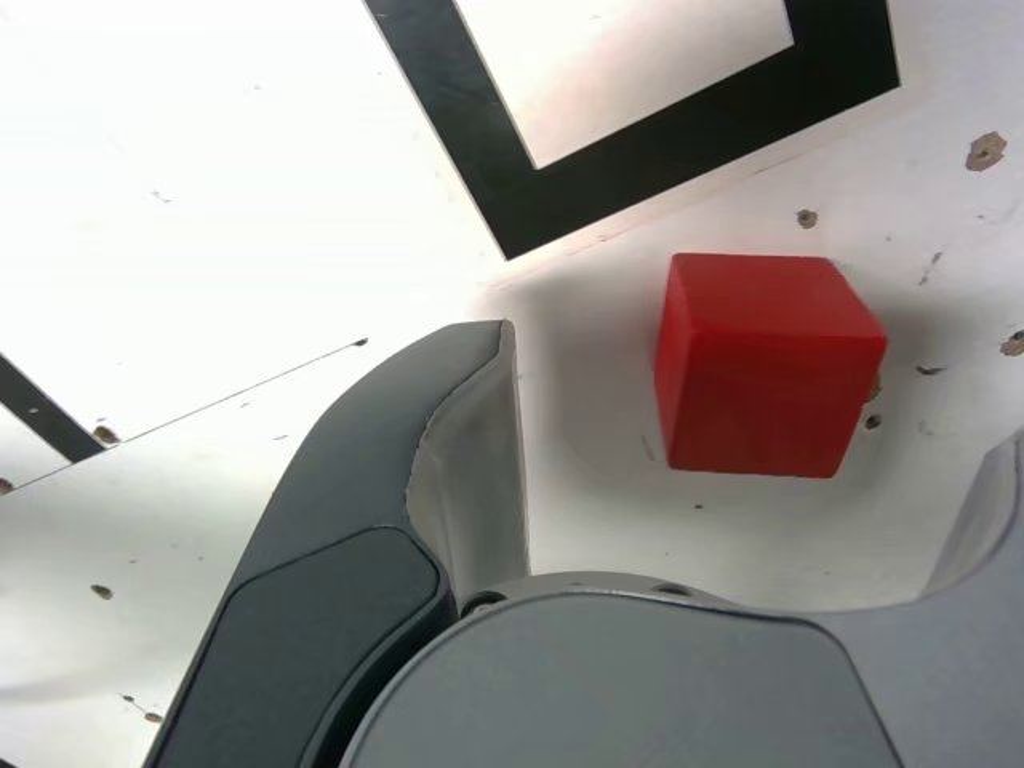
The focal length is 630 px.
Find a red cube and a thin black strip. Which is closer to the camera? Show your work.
Red cube: pixel (765, 384), depth: about 13.3 cm
Thin black strip: pixel (39, 413), depth: about 22.1 cm
Compare the depths: 13.3 < 22.1
Closer to the camera: red cube
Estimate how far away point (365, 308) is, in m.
0.18
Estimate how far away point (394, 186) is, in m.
0.16
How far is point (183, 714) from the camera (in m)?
0.06
